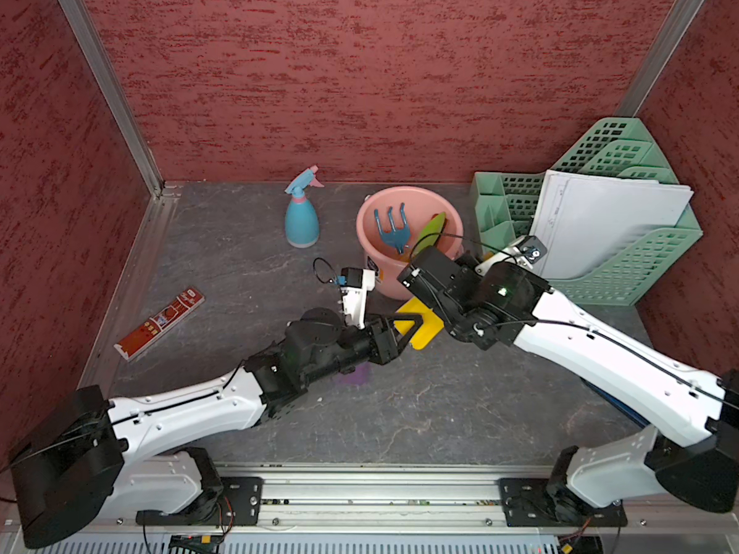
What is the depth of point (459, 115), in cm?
109.5
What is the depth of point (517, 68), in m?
0.99
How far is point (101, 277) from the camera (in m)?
1.01
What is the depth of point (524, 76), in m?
1.01
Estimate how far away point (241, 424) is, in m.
0.56
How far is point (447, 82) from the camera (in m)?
1.02
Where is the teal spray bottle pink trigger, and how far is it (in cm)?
(302, 222), 106.0 cm
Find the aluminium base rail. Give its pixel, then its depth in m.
(262, 532), 0.729 m
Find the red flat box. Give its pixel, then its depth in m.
(132, 345), 0.926 m
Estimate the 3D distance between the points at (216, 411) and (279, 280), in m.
0.54
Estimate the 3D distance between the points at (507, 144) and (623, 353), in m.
0.81
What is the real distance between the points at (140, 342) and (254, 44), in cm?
66.8
